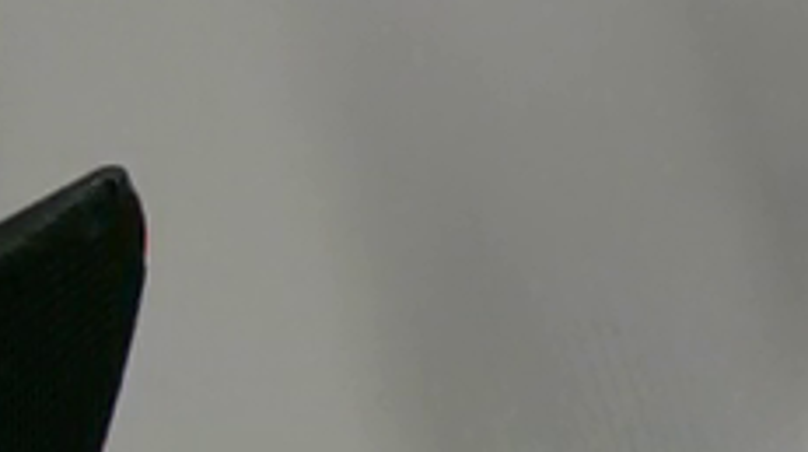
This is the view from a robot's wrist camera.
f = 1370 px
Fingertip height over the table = 17 centimetres.
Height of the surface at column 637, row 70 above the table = 0 centimetres.
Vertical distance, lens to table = 31 centimetres.
